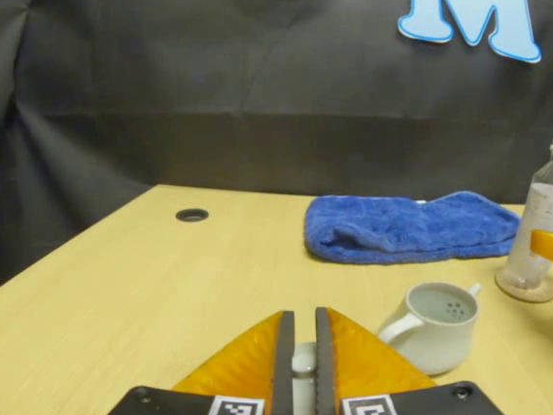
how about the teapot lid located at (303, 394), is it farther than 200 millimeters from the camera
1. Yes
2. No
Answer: 2
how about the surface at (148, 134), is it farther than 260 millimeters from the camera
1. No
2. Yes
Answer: 2
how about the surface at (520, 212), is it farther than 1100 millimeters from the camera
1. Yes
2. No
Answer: 2
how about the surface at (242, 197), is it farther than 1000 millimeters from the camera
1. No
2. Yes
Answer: 1
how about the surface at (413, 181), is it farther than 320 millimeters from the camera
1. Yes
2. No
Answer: 1
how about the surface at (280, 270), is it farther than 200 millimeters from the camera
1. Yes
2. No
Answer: 1
